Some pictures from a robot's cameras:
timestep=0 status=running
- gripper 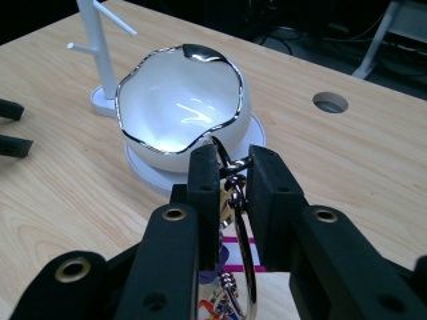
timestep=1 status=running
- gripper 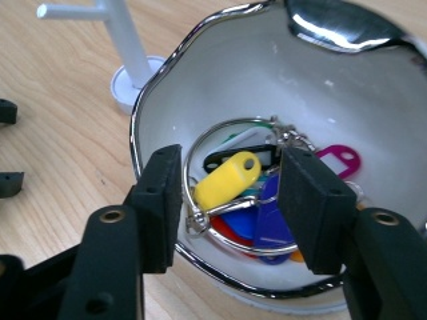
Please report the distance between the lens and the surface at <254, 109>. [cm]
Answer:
18.2 centimeters
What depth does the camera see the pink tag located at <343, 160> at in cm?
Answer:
16.7 centimeters
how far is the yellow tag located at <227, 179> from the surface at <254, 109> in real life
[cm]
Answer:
5.1 centimeters
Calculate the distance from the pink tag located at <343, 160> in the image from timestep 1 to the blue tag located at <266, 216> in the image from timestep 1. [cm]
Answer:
5.8 centimeters
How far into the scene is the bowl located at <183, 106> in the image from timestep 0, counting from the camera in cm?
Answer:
27.4 centimeters
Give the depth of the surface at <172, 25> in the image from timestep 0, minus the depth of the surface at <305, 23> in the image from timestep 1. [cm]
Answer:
45.8 centimeters
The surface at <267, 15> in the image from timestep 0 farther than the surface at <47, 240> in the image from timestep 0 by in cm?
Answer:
152.7 centimeters
